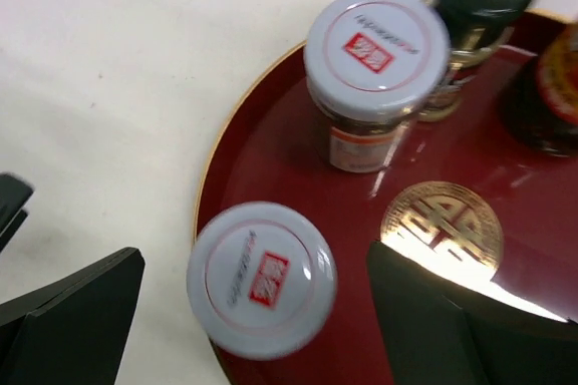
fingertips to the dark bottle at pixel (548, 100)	181 millimetres
